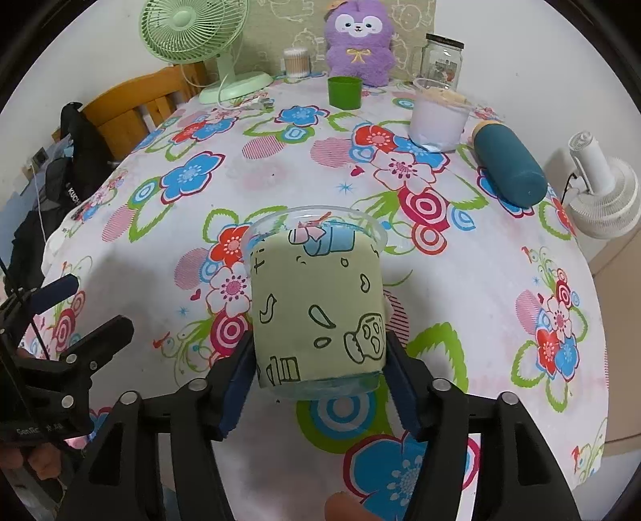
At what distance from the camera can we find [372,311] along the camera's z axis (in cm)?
9.3

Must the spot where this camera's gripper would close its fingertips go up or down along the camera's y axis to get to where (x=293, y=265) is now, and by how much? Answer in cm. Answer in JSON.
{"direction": "up", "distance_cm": 4.0}

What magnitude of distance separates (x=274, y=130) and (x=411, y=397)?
1.063 ft

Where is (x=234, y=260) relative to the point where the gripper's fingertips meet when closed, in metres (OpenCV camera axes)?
(-0.064, -0.047, 0.049)

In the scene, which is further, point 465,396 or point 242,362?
point 242,362

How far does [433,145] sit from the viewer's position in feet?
0.77

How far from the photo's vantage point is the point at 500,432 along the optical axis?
0.05 meters

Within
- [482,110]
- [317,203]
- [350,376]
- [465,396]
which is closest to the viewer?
[465,396]

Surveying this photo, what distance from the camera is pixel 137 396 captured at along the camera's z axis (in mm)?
60

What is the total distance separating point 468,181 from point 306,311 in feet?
0.78

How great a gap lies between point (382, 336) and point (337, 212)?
0.411ft

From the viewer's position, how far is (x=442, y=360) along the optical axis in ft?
0.44

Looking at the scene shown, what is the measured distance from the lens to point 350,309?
8.9 cm

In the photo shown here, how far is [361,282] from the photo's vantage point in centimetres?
9.4

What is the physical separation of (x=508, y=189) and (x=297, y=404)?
0.27m

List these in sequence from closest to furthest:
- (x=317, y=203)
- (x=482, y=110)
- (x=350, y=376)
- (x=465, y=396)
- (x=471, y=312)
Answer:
(x=465, y=396), (x=350, y=376), (x=471, y=312), (x=317, y=203), (x=482, y=110)

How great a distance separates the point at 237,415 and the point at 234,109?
0.45 meters

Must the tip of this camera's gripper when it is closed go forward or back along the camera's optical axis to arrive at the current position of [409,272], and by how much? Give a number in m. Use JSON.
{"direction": "forward", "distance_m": 0.036}

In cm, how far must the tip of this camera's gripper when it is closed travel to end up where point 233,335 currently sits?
6.0

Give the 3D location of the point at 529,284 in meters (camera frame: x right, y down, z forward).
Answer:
(0.178, 0.009, 0.153)

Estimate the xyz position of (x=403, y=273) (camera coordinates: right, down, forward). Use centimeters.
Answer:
(5.9, 0.0, 16.5)

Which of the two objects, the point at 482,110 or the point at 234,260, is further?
the point at 482,110

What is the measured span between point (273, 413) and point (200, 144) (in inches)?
13.31

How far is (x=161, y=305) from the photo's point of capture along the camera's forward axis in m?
0.16

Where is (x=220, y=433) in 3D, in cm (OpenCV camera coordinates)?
(-3.0, 4.9, 6.0)

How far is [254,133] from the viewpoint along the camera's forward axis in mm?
281

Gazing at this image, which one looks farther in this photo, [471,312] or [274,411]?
[471,312]
